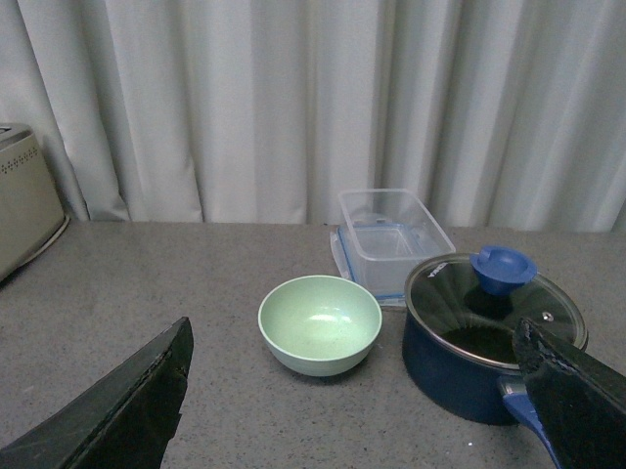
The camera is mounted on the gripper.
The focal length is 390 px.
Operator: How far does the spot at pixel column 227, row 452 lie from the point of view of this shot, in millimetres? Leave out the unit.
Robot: 346
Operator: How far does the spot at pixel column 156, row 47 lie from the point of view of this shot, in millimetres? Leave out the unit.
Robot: 559
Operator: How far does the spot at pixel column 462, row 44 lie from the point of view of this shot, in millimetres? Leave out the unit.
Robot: 599
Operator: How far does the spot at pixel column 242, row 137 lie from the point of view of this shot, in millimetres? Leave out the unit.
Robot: 631
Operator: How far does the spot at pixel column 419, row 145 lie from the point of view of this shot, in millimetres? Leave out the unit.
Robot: 652
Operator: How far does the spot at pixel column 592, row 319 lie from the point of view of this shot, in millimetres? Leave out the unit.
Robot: 506
